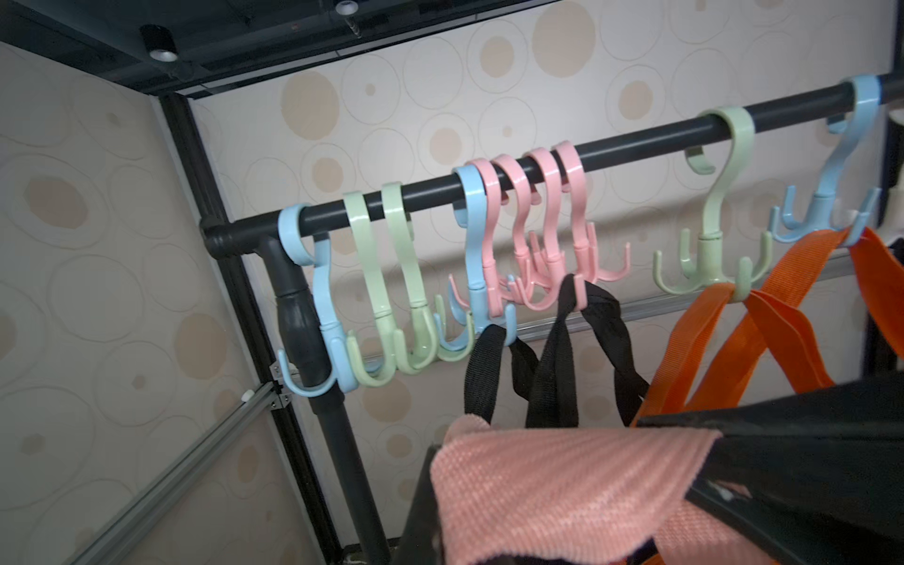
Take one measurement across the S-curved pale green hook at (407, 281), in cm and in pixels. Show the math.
Actual size ≈ 12.2 cm
Endpoints: (394, 182), (420, 370)
Apparent size = √((420 - 394)² + (370 - 182)²) = 190 px
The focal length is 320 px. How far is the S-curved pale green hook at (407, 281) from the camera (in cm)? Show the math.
Depth = focal length × actual size / apparent size = 320 × 12.2 / 190 = 20.5 cm
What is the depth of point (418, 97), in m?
0.546
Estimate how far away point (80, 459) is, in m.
0.346
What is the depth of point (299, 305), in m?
0.228
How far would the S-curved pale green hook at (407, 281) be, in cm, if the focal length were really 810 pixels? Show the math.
Depth = focal length × actual size / apparent size = 810 × 12.2 / 190 = 52.0 cm
